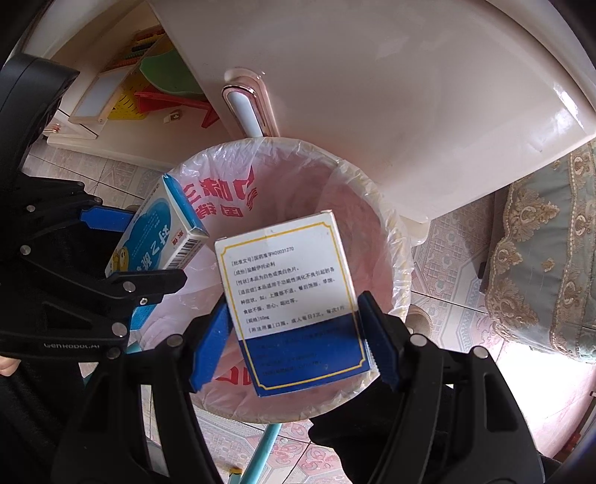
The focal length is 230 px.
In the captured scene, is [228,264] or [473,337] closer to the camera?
[228,264]

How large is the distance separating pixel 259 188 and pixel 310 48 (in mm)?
152

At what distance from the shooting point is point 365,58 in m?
0.086

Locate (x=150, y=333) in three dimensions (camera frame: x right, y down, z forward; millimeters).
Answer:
(-144, 92, 176)

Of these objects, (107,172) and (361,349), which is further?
(107,172)

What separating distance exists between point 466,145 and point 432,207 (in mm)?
131

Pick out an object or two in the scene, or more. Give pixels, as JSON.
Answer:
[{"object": "embroidered teal cushion", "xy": [548, 268]}]

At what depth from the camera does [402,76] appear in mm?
89

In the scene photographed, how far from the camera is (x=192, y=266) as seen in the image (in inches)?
9.56

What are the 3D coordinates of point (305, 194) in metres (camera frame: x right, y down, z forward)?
(0.007, -0.046, 0.234)

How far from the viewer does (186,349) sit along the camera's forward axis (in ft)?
0.233

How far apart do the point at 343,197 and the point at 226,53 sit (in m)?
0.148

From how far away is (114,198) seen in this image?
467mm

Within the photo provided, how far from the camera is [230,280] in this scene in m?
0.105

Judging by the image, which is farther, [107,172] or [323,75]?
[107,172]

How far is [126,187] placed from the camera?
46.7 cm

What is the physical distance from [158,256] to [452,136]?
202 mm

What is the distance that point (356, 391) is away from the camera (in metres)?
0.150
